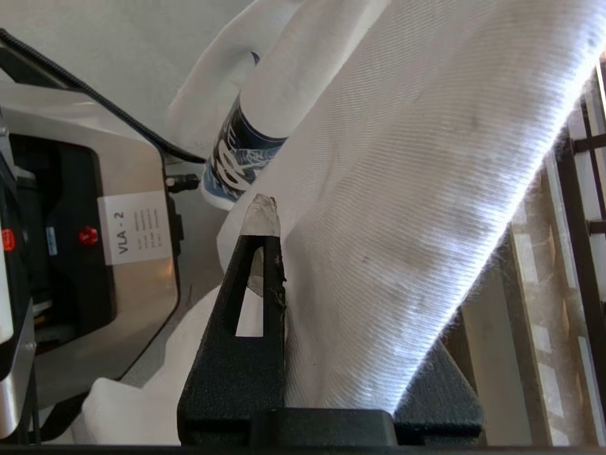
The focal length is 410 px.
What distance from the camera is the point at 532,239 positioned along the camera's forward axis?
71.8 cm

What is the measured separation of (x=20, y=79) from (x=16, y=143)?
99 millimetres

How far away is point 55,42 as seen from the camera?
77.0 cm

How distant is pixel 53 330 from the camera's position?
56.1 cm

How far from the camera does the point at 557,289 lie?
2.390 feet

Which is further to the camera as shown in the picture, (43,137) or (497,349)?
(497,349)

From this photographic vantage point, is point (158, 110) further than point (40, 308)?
Yes

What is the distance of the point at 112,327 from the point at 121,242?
126mm

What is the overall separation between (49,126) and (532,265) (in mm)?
797

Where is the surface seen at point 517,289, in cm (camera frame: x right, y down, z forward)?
(36.8, 10.8, 72.7)

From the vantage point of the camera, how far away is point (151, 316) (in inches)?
23.30

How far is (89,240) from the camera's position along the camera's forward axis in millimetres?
575

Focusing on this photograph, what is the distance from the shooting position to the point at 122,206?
584 mm

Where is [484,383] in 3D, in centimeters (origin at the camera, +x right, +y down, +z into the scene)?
(38.6, 33.3, 89.5)

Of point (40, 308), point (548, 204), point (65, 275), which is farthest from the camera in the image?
point (548, 204)

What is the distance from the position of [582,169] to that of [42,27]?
3.272ft

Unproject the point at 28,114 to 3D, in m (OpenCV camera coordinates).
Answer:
(-0.386, -0.159, 0.546)

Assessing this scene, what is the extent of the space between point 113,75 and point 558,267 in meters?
0.902

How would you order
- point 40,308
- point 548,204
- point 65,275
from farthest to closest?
1. point 548,204
2. point 65,275
3. point 40,308

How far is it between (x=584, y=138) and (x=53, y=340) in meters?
0.848

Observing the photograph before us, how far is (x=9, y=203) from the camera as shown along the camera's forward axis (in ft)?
1.250

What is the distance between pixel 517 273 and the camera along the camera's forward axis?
719mm

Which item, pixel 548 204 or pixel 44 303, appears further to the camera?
pixel 548 204
